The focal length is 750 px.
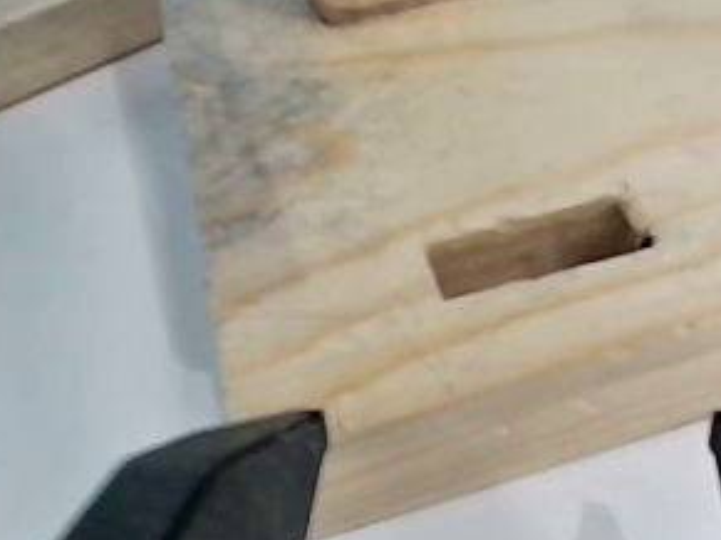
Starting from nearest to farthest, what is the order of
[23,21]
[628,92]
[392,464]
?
[392,464] → [628,92] → [23,21]

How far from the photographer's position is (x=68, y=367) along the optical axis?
5.87 inches

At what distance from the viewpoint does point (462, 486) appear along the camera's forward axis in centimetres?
11.6

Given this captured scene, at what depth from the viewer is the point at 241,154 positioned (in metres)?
0.15

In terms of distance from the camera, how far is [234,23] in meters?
0.18

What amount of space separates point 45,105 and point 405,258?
0.13 m

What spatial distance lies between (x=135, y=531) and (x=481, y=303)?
64 millimetres

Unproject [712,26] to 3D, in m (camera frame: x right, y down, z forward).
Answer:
(0.071, -0.049, 0.153)

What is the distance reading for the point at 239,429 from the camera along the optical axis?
0.09 m

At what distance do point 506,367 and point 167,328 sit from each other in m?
0.07

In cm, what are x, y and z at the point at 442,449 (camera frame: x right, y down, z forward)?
(1.2, 2.7, 11.0)

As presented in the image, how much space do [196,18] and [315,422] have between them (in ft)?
0.39

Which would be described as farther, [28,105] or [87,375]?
[28,105]

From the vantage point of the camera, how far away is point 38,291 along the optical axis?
16.5 centimetres

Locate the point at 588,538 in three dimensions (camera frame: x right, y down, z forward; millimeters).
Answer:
(35, 41, 108)

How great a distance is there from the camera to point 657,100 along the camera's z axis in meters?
0.14

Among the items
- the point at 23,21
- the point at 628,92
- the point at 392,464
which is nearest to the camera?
the point at 392,464

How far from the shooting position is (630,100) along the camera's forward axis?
141 mm

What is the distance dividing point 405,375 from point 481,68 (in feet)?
0.24

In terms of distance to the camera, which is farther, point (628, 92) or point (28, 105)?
point (28, 105)

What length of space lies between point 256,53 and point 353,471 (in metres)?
0.10

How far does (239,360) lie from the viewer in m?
0.12
